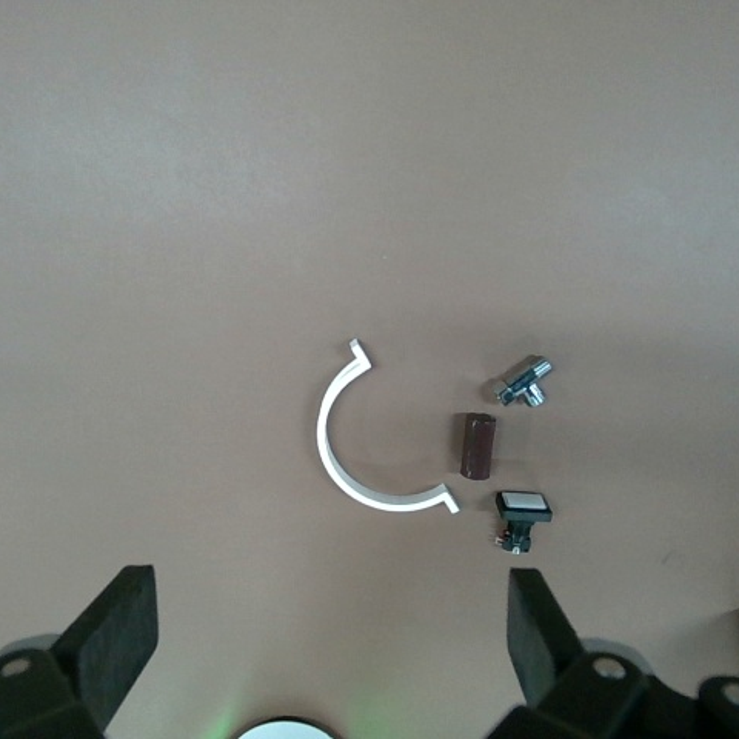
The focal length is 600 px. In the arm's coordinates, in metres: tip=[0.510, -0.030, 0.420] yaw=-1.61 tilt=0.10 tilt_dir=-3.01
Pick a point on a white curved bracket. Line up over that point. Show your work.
White curved bracket: at (359, 365)
Where the gripper would land: (351, 360)
Offset right in the picture ≈ 0.008 m
Offset up in the picture ≈ -0.005 m
Picture right, in the arm's axes = (cos(yaw), sin(yaw)) = (cos(-1.61), sin(-1.61)) = (-0.039, -0.999)
Picture up, in the arm's axes = (-sin(yaw), cos(yaw)) = (0.999, -0.039)
Move = offset right × picture right + offset up × picture up = 0.008 × (-0.039, -0.999) + (-0.005) × (0.999, -0.039) = (-0.005, -0.008) m
Goal = tip + move = (0.510, -0.030) + (-0.005, -0.008) = (0.505, -0.038) m
Length of the move = √((-0.005)² + (-0.008)²) = 0.009 m
Lined up already (within 0.02 m)? 0.009 < 0.02, so yes
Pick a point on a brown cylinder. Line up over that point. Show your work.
Brown cylinder: at (479, 424)
Where the gripper would land: (351, 360)
Offset right in the picture ≈ 0.123 m
Offset up in the picture ≈ -0.064 m
Picture right, in the arm's axes = (cos(yaw), sin(yaw)) = (cos(-1.61), sin(-1.61)) = (-0.039, -0.999)
Picture up, in the arm's axes = (-sin(yaw), cos(yaw)) = (0.999, -0.039)
Move = offset right × picture right + offset up × picture up = 0.123 × (-0.039, -0.999) + (-0.064) × (0.999, -0.039) = (-0.069, -0.120) m
Goal = tip + move = (0.510, -0.030) + (-0.069, -0.120) = (0.441, -0.150) m
Length of the move = √((-0.069)² + (-0.120)²) = 0.138 m
Lined up already (within 0.02 m)? 0.138 ≥ 0.02, so no
